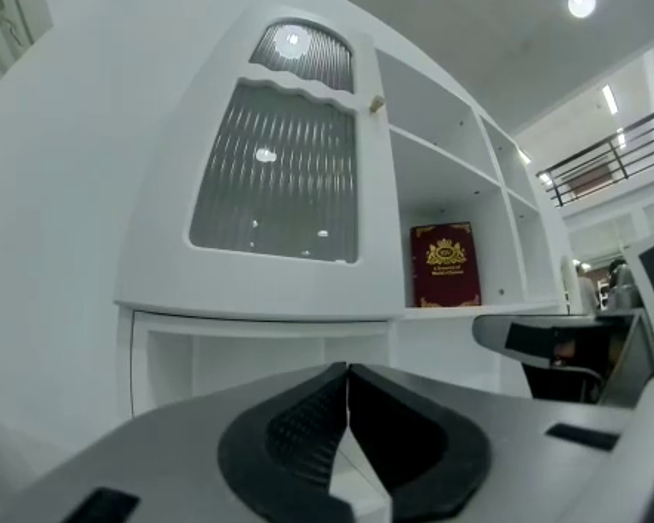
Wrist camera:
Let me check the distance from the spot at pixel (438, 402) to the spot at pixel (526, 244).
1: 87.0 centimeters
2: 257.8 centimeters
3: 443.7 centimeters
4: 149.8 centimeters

1

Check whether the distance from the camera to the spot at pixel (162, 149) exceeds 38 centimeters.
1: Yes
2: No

2

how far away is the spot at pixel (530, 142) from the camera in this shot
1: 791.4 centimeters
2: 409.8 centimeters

2

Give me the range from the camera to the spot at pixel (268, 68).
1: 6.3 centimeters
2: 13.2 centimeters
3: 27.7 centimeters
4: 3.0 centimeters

3

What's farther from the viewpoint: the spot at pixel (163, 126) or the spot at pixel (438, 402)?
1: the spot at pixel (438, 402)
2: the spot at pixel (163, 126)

2

